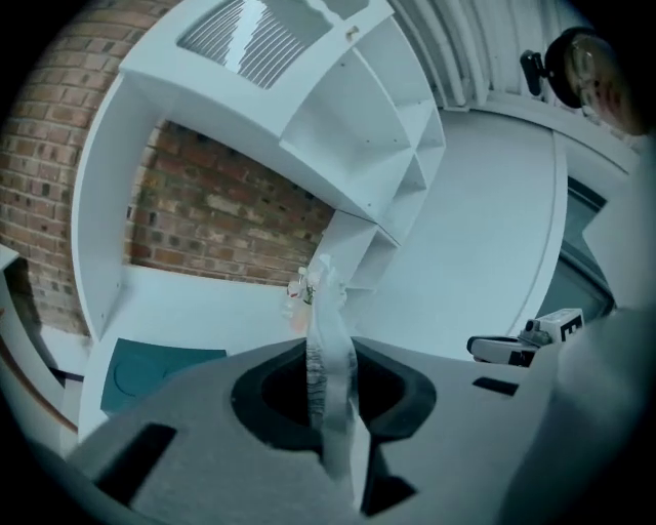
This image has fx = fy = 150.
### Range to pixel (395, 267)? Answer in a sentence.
The picture puts pixel (395, 267) at a depth of 1.027 metres.

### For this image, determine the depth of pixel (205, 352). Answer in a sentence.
Measured from the camera, pixel (205, 352) is 0.254 metres away.

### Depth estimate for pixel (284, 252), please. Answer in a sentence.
Pixel (284, 252) sits 0.703 metres from the camera.

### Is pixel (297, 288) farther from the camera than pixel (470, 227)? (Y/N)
N.

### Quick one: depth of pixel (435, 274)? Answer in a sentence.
The estimated depth of pixel (435, 274) from the camera is 0.847 metres.

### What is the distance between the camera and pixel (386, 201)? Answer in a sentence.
From the viewpoint of this photo, pixel (386, 201) is 0.503 metres away.

